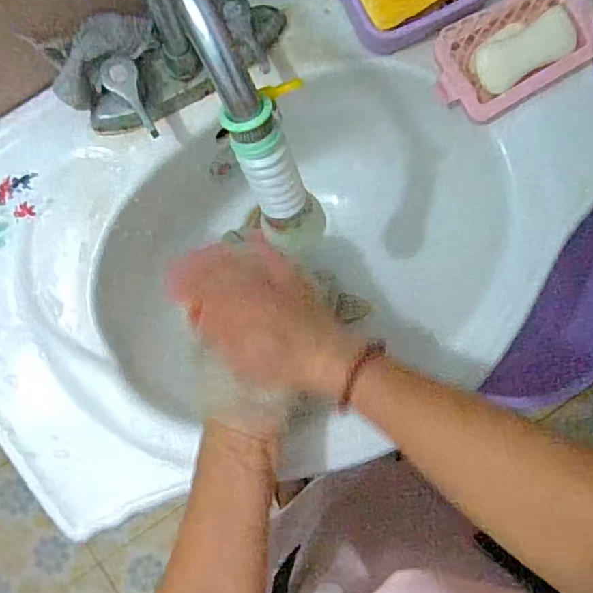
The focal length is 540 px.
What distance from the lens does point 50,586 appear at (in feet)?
3.864

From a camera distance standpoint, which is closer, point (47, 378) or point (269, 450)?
point (269, 450)

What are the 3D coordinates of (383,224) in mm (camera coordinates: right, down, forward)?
(94, -78, 583)

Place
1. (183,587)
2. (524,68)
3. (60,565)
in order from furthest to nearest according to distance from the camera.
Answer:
(60,565) → (524,68) → (183,587)

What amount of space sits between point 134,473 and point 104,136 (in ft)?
0.927

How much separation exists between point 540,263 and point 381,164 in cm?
19.3

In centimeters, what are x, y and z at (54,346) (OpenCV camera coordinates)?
(-20.6, 4.2, 46.8)

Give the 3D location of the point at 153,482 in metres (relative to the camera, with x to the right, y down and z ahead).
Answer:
(-0.118, 0.155, 0.456)

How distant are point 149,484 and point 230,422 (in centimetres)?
13.1

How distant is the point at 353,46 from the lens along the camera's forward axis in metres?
0.488

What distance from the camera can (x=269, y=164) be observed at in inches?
11.26

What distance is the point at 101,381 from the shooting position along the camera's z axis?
0.469 m

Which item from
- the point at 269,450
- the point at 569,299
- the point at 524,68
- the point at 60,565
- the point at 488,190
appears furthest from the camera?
the point at 60,565

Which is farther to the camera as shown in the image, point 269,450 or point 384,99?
point 384,99

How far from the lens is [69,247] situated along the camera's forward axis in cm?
47.0

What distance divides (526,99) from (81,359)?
445 millimetres

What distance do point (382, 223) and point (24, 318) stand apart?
357 mm

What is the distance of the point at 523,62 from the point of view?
1.484 feet

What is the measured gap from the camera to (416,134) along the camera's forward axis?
53.3cm

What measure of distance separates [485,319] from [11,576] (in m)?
1.208

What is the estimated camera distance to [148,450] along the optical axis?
0.461 m

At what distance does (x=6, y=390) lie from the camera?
1.487 feet
